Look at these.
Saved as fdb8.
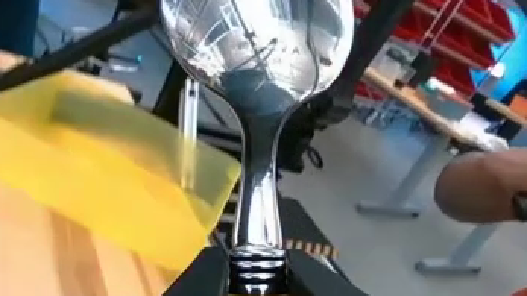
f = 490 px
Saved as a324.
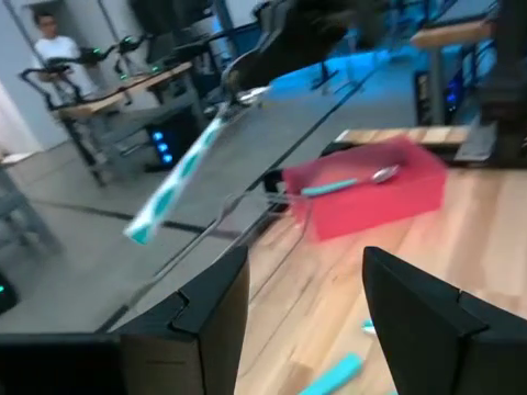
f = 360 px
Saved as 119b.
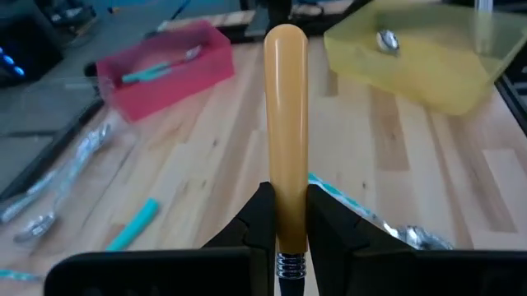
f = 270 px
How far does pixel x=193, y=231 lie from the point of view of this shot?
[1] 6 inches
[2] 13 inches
2
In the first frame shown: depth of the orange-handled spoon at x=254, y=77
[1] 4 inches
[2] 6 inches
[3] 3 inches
1
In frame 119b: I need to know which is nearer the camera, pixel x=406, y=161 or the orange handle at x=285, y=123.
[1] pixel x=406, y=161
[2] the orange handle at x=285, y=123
2
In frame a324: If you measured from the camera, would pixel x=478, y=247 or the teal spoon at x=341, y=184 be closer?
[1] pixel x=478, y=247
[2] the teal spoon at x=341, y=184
1
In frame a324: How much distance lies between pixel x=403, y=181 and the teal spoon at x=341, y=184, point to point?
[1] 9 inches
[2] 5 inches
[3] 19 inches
2
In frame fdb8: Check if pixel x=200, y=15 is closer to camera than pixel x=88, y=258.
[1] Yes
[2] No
1
